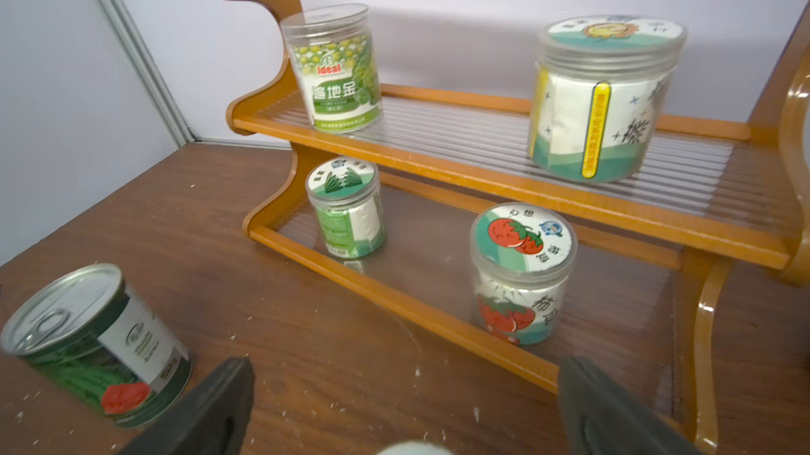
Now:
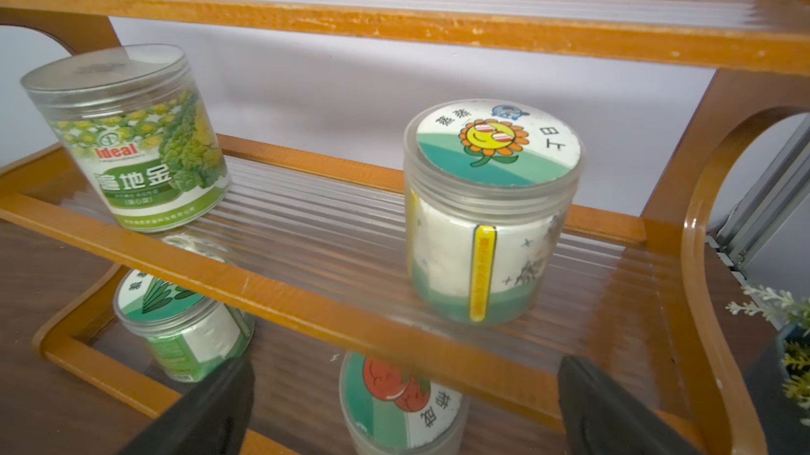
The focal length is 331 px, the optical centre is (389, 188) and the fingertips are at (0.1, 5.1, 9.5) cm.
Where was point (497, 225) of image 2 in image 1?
[612, 81]
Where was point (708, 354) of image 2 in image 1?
[793, 182]
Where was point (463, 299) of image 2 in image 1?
[578, 156]
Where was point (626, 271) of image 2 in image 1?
[729, 159]
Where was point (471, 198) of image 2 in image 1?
[593, 58]
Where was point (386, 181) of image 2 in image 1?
[505, 104]
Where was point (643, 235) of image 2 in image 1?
[747, 134]
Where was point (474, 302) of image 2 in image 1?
[587, 157]
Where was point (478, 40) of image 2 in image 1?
out of view
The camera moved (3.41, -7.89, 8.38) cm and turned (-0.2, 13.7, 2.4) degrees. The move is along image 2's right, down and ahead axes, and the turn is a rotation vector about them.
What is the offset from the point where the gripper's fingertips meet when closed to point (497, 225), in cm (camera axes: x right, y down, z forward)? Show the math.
In image 1: (612, 81)
Lens distortion: small, but non-square pixels can throw off triangulation
Depth ~ 14.0 cm
Right of the camera ~ 4.6 cm
Down from the camera ~ 1.4 cm
Offset = (right, down, depth) - fingertips = (4.6, 1.4, 14.0) - (0.1, 5.1, 9.5) = (4.5, -3.7, 4.5) cm
Between the fingers? no
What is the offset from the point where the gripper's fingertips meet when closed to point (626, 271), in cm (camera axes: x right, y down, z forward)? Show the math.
In image 1: (729, 159)
Lens distortion: small
Without the rotation = (729, 159) rotated by (0.2, -13.7, -2.4) degrees = (595, 153)
Disparity in y = 153 - 271 = -118 px
Pixels from centre = 153 - 188 = -35 px
Depth = (focal length * move down - pixels from centre * move ahead) / disparity = (331 * (-7.89) - (-35) * 8.38) / (-118) = (-2611.59 - (-293.3)) / (-118) = -2318.29 / (-118) = 19.6 cm
Right of the camera ~ 14.0 cm
Down from the camera ~ 4.6 cm
Offset = (right, down, depth) - fingertips = (14.0, 4.6, 19.6) - (0.1, 5.1, 9.5) = (13.9, -0.5, 10.1) cm
Between the fingers? no
